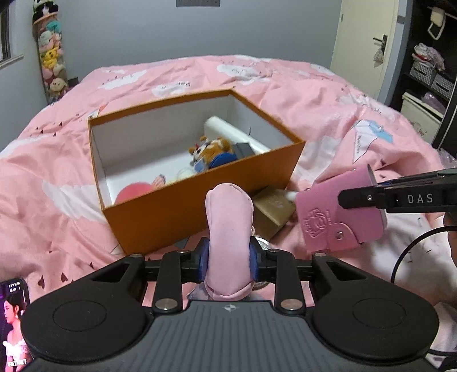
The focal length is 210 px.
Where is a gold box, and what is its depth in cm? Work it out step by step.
Position in the image: (274, 209)
Opposite edges: (254, 194), (284, 225)
Size in pixels = sqrt((284 - 254)**2 + (225 - 194)**2) = 43 px
Physical size ~ 6.3 cm
Depth = focal length * physical size / size in pixels = 210 * 6.3 / 43 = 30.8 cm
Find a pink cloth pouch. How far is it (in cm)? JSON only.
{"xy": [230, 226], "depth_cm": 13.9}
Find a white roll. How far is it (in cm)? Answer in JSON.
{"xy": [228, 130], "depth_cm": 40.4}
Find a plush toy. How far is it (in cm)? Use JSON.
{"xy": [211, 149], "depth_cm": 31.5}
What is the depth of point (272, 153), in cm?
28.3
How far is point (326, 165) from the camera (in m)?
0.42
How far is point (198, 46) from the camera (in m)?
1.77
